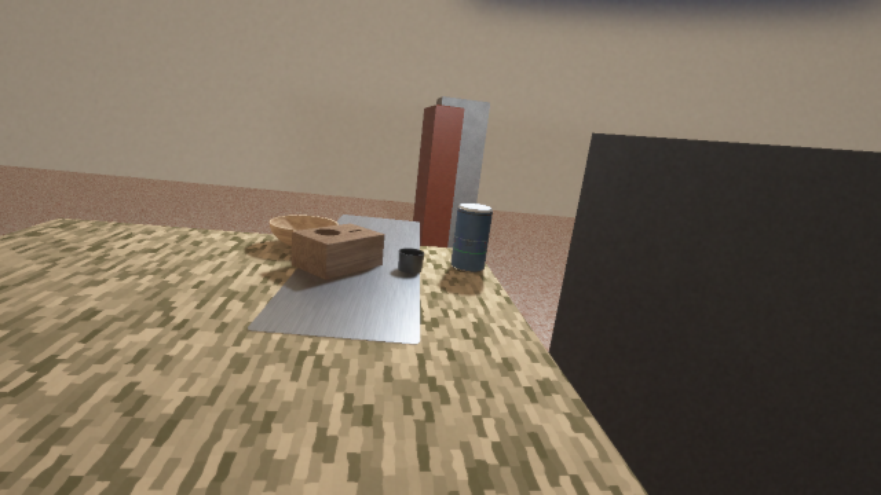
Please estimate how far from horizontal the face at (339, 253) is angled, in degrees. 90
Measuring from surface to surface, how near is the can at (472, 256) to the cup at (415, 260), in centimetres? 6.2
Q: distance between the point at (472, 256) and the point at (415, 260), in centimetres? 11.1
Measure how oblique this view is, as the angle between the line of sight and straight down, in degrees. 75
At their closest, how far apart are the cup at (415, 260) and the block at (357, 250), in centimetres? 2.8
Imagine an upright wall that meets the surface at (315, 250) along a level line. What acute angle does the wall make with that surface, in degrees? 0
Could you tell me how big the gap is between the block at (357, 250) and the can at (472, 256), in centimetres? 13.2
